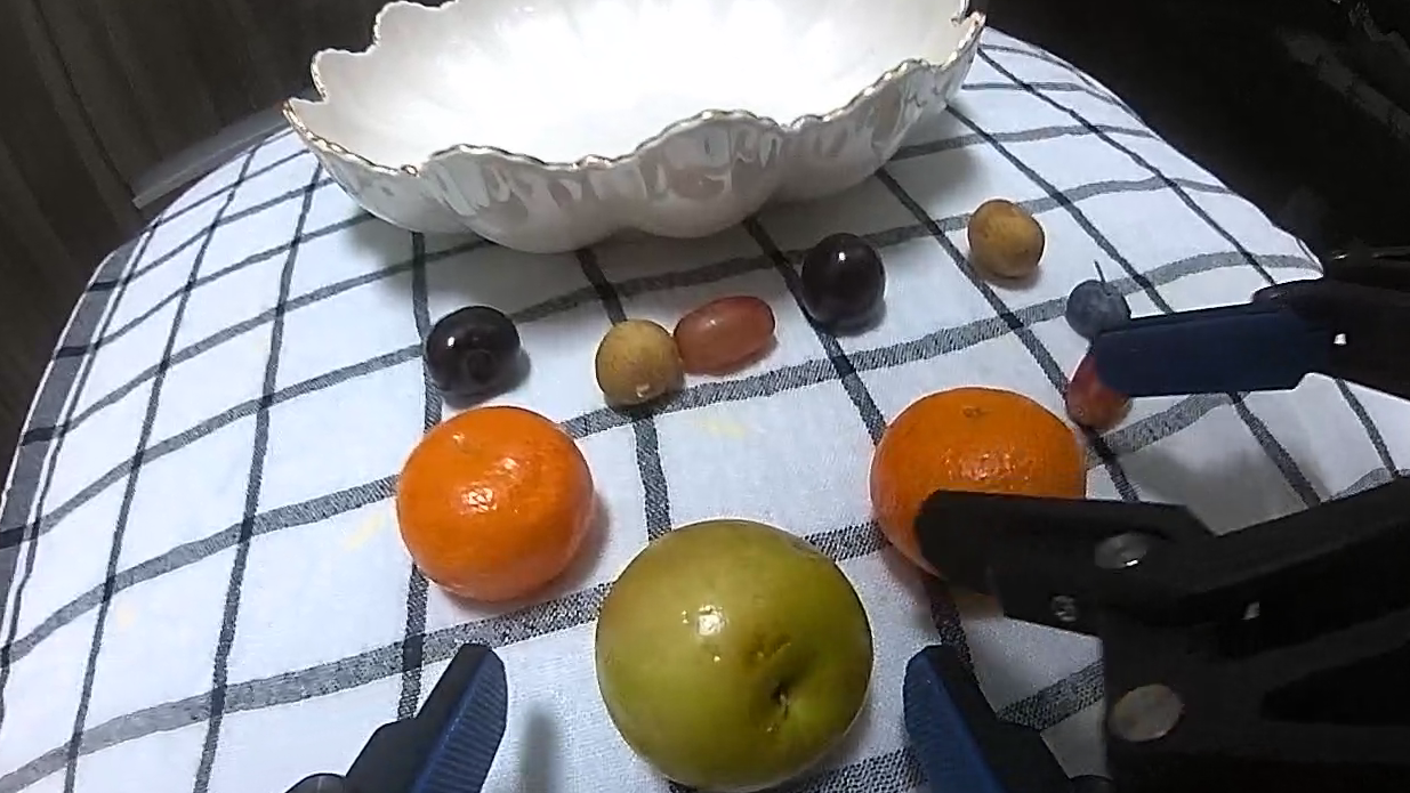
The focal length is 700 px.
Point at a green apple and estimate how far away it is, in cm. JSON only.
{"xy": [735, 654], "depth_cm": 10.0}
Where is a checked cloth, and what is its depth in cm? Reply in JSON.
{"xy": [256, 612], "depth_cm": 15.8}
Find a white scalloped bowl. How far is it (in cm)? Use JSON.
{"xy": [370, 98], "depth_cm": 25.9}
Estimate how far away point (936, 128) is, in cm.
27.3
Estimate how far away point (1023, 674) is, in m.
0.134
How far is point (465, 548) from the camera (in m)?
0.137
